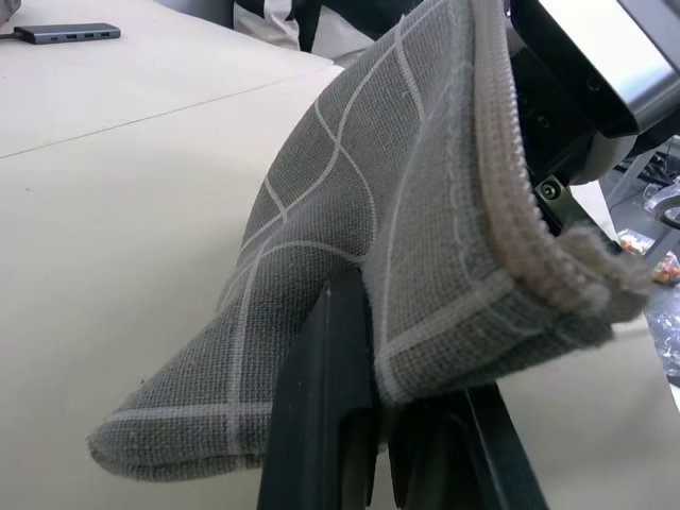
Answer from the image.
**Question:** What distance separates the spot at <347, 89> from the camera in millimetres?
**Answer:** I'd say 122 millimeters.

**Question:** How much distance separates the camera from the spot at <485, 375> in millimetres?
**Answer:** About 57 millimeters.

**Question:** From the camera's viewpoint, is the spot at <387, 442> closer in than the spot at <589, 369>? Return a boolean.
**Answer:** True

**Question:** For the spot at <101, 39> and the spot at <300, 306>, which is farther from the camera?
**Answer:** The spot at <101, 39> is further away.

